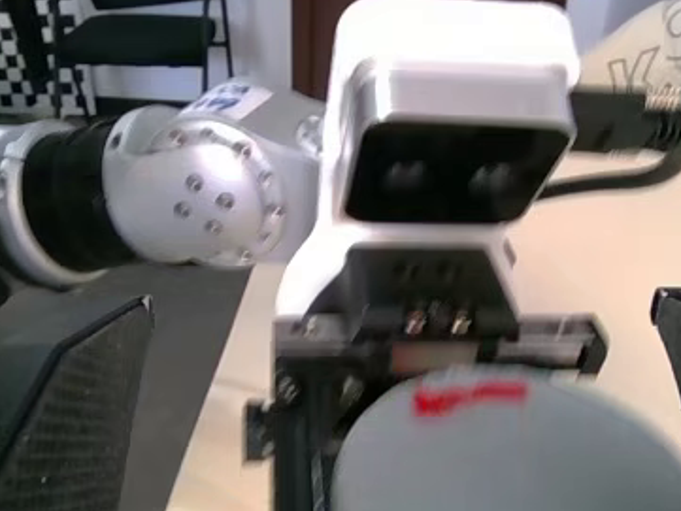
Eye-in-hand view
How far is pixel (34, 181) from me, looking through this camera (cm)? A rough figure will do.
28 cm
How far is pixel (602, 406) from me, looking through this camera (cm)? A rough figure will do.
11 cm
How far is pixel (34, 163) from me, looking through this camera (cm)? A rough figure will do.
28 cm
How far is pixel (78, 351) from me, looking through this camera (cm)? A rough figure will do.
8 cm
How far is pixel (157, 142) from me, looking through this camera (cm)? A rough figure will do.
26 cm
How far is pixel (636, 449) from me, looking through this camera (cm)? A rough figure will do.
10 cm
